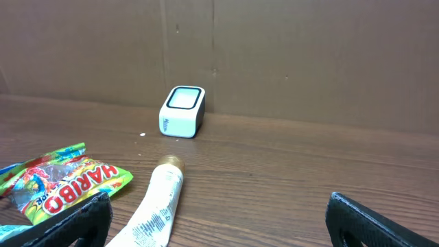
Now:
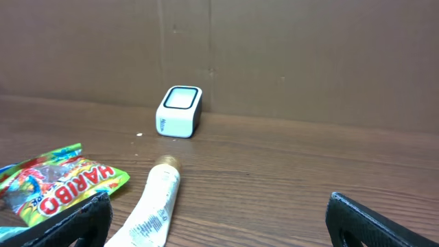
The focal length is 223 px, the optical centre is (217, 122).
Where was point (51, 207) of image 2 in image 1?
[56, 206]
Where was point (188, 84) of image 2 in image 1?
[191, 84]
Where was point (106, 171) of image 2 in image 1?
[110, 171]
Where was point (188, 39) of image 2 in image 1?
[192, 39]
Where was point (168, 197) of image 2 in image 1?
[171, 197]
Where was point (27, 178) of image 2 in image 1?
[32, 176]
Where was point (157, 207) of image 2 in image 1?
[160, 207]
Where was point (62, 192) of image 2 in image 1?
[66, 191]
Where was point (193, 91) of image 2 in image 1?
[196, 91]
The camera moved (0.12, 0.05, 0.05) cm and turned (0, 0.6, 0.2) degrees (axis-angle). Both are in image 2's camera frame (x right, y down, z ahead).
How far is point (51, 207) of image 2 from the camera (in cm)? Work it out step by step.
Same point in image 1: (56, 206)
Lens distortion: small
With the camera's turn undone = (56, 206) rotated by (0, -0.6, -0.2) degrees = (53, 207)
Parallax in x = 53 - 51 = 2 px, too small to triangulate
Depth by eye ~ 28.4 cm
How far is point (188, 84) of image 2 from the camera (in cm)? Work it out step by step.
Same point in image 1: (191, 84)
Lens distortion: small
With the camera's turn undone = (191, 84) rotated by (0, -0.6, -0.2) degrees = (188, 84)
Parallax in x = 188 - 188 = 0 px, too small to triangulate
Depth by eye ~ 64.1 cm
